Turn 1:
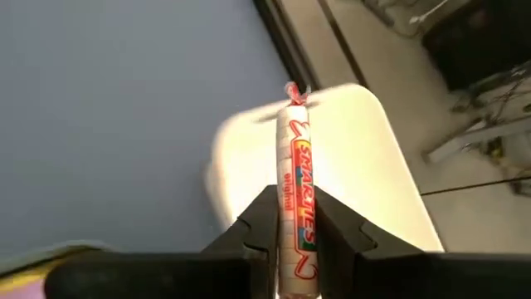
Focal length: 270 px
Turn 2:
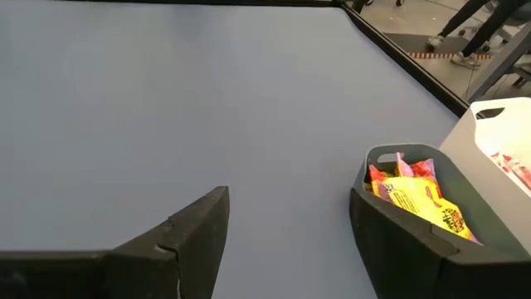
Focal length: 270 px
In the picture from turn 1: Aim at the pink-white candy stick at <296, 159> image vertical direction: up
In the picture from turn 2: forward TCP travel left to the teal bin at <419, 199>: 12 cm
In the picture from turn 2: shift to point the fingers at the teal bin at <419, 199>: right: 13 cm; down: 7 cm
